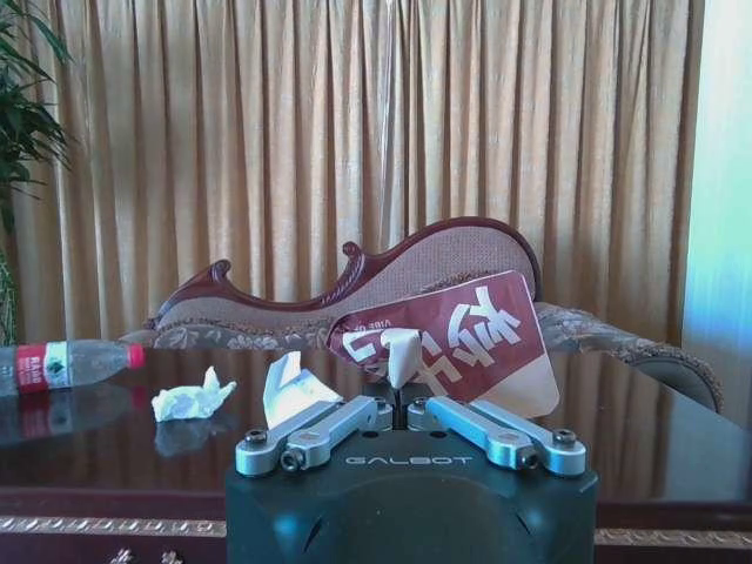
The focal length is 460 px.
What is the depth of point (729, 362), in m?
1.799
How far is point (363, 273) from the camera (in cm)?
198.1
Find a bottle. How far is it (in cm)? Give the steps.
Position in the image: (68, 363)
Opposite edges: (68, 341), (73, 386)
Apparent size = √((73 − 68)² + (386 − 341)²) = 45 px
Actual size ≈ 5.9 cm
Depth = focal length × actual size ÷ apparent size = 460 × 5.9 ÷ 45 = 60.3 cm
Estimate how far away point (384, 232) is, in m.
2.458
